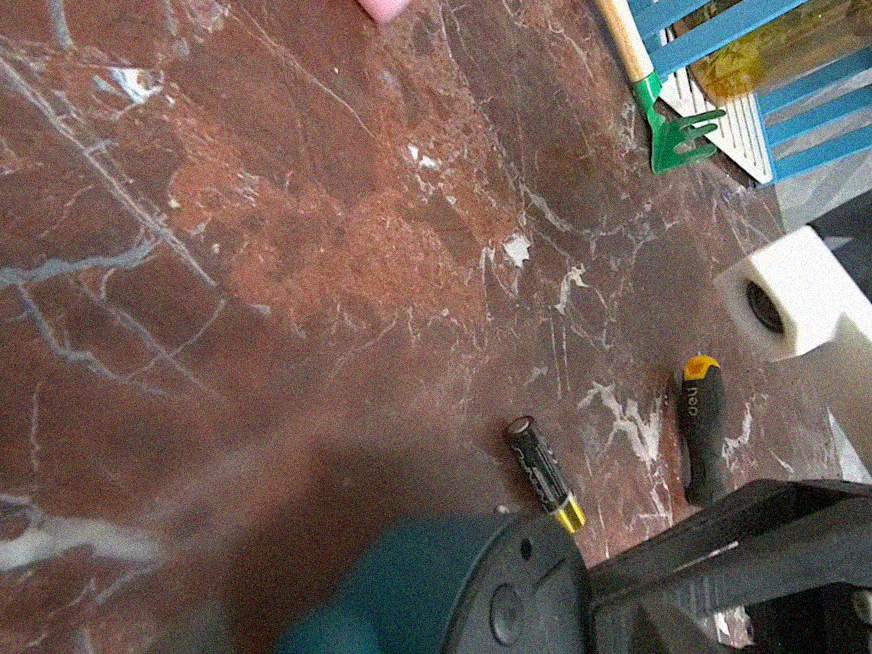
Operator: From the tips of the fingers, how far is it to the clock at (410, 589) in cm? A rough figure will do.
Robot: 4
